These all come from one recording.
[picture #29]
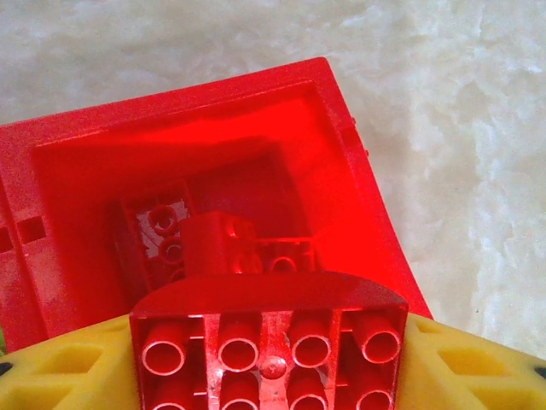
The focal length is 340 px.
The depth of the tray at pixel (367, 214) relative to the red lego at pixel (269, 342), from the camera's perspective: farther.
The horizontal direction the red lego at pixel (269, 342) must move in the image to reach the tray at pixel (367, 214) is right.
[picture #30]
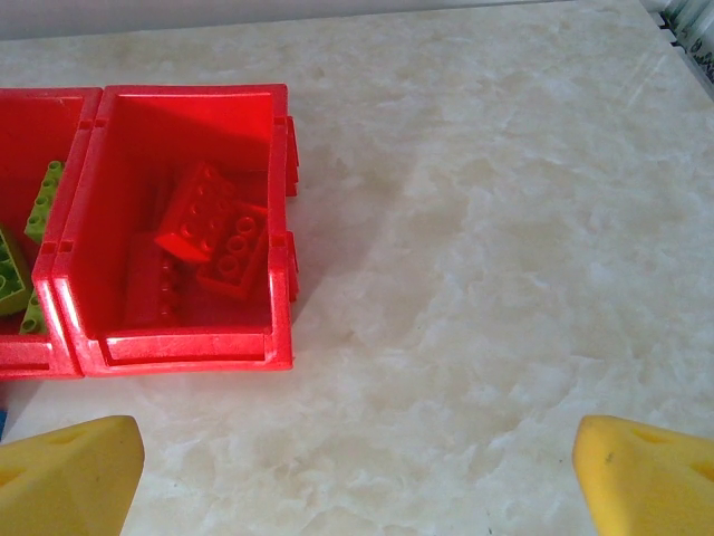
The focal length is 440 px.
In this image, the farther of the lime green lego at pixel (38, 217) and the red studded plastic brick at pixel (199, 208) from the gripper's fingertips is the lime green lego.
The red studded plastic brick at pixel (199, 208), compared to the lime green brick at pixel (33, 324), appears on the right side in the image.
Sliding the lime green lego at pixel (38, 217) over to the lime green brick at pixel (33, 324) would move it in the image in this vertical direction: down.
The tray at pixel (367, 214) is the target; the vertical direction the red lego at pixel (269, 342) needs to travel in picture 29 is up.
